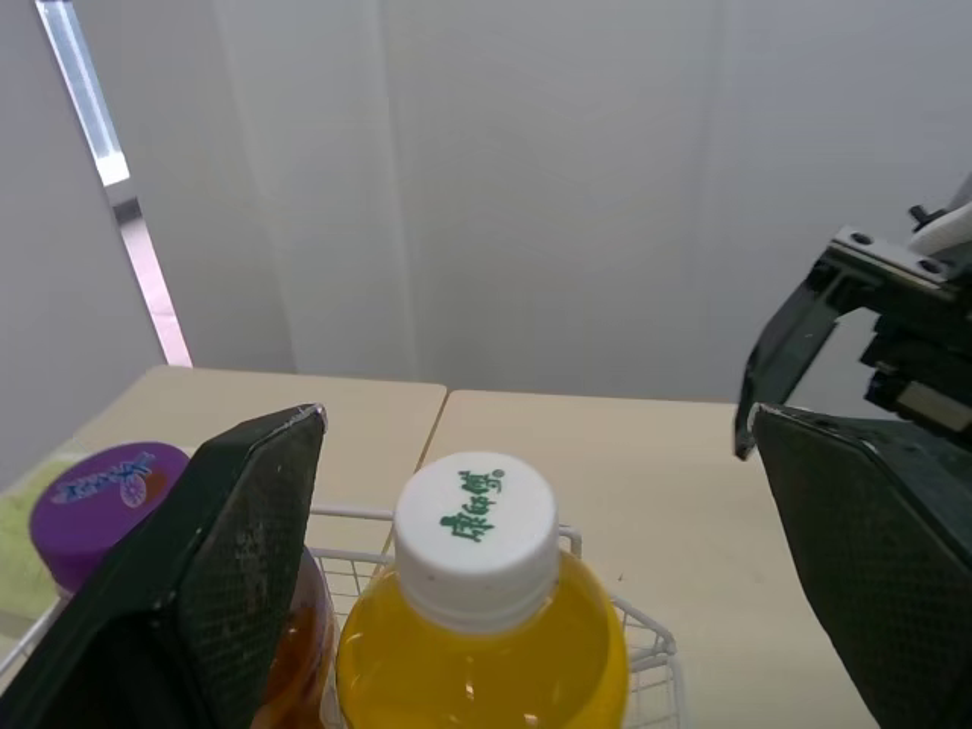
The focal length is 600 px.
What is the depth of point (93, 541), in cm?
11.5
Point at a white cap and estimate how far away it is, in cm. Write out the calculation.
Position in the image: (477, 553)
Edges: (476, 453), (476, 632)
Size in the image = 632 - 453 = 179 px
Physical size ~ 3.1 cm
Distance = focal length * physical size / size in the image = 600 * 3.1 / 179 = 10.4 cm
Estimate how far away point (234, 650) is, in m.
0.065
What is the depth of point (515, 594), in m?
0.100
